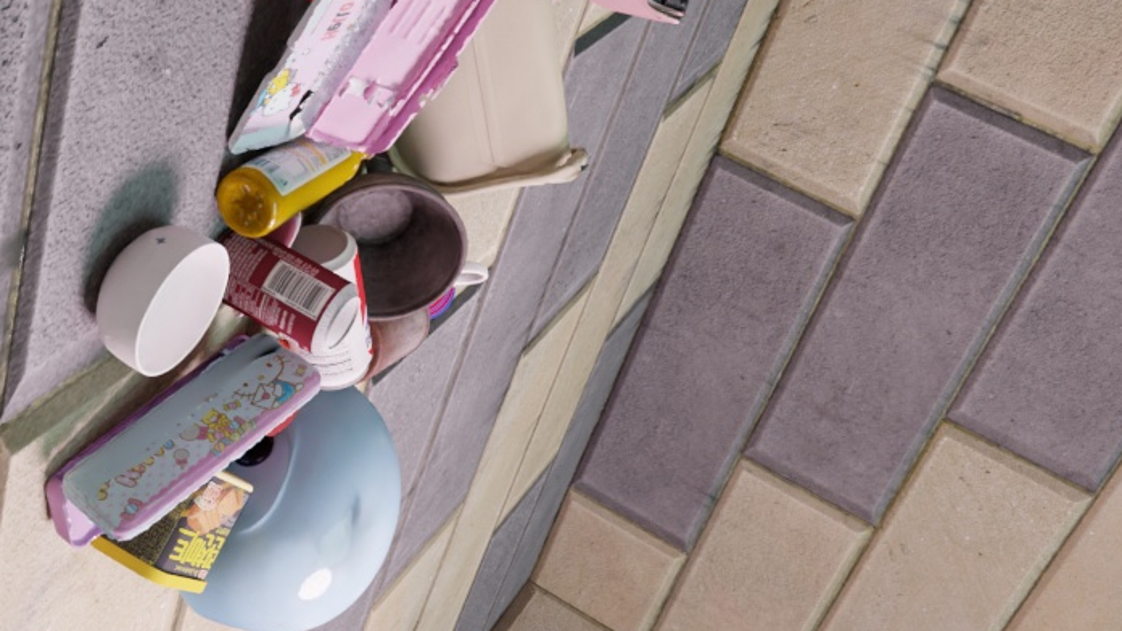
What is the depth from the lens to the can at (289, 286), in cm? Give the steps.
Edges: (220, 238), (355, 322)
True size across the view: about 12.3 cm
Apparent size = sqrt((355 - 220)^2 + (322 - 238)^2) = 159 px
Focal length: about 1480 px
Depth = focal length * true size / apparent size = 1480 * 12.3 / 159 = 114.5 cm
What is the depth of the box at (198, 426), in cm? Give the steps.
Edges: (58, 532), (300, 357)
True size across the view: about 22.7 cm
Apparent size = sqrt((300 - 58)^2 + (532 - 357)^2) = 299 px
Depth = focal length * true size / apparent size = 1480 * 22.7 / 299 = 112.4 cm
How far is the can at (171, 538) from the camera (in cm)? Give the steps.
Edges: (222, 471), (164, 587)
True size across the view: about 10.8 cm
Apparent size = sqrt((222 - 164)^2 + (587 - 471)^2) = 130 px
Depth = focal length * true size / apparent size = 1480 * 10.8 / 130 = 123.0 cm
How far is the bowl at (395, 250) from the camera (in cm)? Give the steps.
Edges: (352, 178), (434, 301)
True size across the view: about 13.0 cm
Apparent size = sqrt((434 - 352)^2 + (301 - 178)^2) = 148 px
Depth = focal length * true size / apparent size = 1480 * 13.0 / 148 = 130.0 cm
